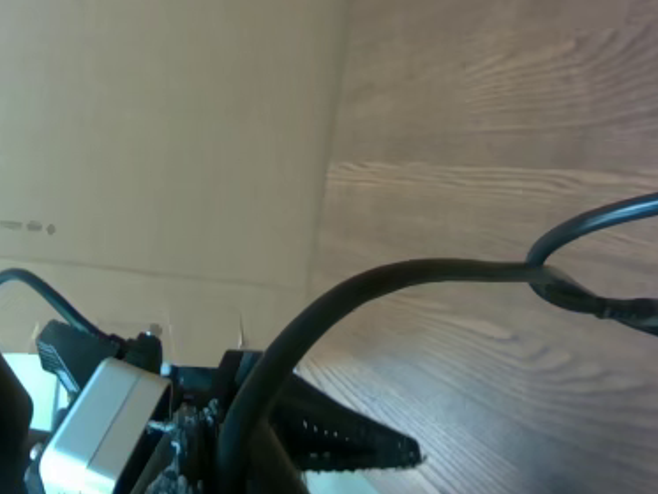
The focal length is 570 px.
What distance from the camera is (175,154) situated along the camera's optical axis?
0.895 metres

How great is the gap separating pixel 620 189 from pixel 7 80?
2.573ft

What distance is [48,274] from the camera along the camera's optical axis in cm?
83.7

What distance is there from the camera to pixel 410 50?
804mm

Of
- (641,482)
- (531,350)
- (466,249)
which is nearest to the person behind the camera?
(641,482)

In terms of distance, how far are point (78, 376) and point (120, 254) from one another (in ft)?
2.433

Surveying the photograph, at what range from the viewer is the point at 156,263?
905 mm

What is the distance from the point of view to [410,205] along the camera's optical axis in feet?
2.523

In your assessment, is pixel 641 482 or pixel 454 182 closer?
pixel 641 482

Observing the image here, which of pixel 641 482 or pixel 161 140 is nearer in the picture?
pixel 641 482

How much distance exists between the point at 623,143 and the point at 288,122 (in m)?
0.561

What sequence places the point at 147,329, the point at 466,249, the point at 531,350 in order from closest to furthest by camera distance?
the point at 531,350 < the point at 466,249 < the point at 147,329

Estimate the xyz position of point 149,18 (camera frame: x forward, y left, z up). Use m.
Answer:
(0.848, 0.279, 0.356)

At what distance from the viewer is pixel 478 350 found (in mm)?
638

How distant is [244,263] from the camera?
0.967 meters

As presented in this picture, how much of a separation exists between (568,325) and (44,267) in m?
0.710

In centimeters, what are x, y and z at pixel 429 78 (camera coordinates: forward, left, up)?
(75.7, -12.5, 21.6)

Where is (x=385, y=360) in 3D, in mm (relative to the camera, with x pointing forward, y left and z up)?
(785, -71, -150)

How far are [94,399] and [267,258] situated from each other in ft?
2.686

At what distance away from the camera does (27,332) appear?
2.721ft

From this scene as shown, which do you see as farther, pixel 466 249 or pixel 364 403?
pixel 364 403

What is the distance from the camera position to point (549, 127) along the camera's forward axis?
583 mm

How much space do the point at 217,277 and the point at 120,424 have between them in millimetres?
799
